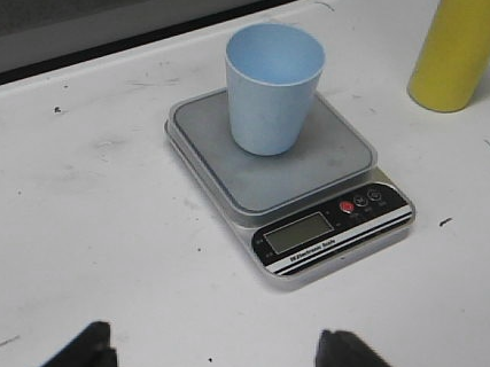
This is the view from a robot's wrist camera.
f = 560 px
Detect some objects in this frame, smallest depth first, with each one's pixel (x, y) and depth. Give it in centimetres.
silver digital scale: [309, 211]; 45.5 cm
light blue cup: [273, 72]; 46.0 cm

